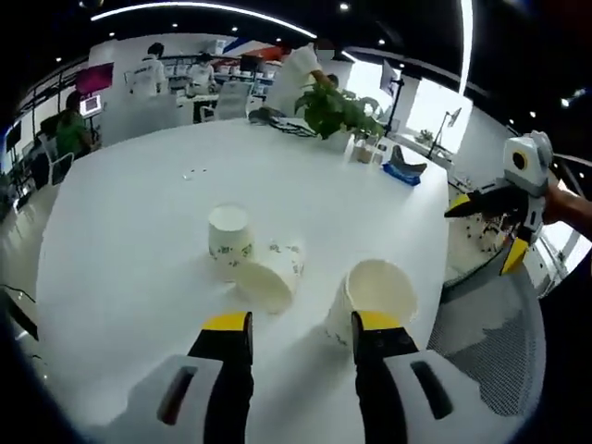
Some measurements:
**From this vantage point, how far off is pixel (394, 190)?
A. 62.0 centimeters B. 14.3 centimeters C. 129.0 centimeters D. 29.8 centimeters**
A

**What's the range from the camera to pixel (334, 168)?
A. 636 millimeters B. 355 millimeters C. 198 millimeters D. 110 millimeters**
A

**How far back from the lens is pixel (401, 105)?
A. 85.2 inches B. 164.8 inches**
B

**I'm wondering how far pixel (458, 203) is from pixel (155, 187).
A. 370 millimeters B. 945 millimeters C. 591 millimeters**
C

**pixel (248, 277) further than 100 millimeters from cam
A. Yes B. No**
A

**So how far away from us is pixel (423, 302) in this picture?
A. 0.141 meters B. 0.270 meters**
B

